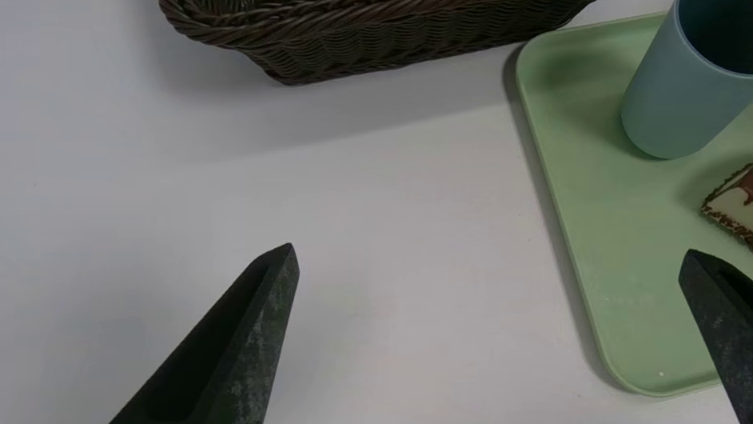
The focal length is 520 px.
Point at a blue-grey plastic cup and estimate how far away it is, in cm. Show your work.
Location: (731, 38)
Opposite edges: (667, 16), (747, 106)
Size in the image = sqrt((747 - 667)^2 + (106 - 16)^2) = 120 px
Real size: about 6.8 cm
Distance from the camera = focal length * real size / size in the image = 520 * 6.8 / 120 = 29.5 cm
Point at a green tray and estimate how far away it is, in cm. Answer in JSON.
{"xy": [628, 197], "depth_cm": 35.6}
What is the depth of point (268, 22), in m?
0.275
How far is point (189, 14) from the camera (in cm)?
27.5
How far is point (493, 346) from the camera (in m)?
0.328
